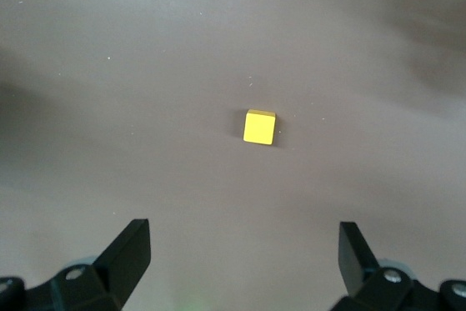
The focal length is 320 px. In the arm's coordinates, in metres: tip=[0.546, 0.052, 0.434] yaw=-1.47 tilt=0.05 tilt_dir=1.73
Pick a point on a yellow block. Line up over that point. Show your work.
Yellow block: pixel (260, 122)
Spot straight below the gripper: (272, 120)
Offset right in the picture ≈ -0.021 m
Offset up in the picture ≈ -0.005 m
Picture right, in the arm's axes = (cos(yaw), sin(yaw)) = (cos(-1.47), sin(-1.47)) = (0.101, -0.995)
Picture up, in the arm's axes = (-sin(yaw), cos(yaw)) = (0.995, 0.101)
Move = offset right × picture right + offset up × picture up = -0.021 × (0.101, -0.995) + (-0.005) × (0.995, 0.101) = (-0.007, 0.020) m
Target = tip + move = (0.546, 0.052) + (-0.007, 0.020) = (0.539, 0.072) m
Length of the move = √((-0.007)² + 0.020²) = 0.021 m
Lined up already (within 0.02 m)? 0.021 ≥ 0.02, so no
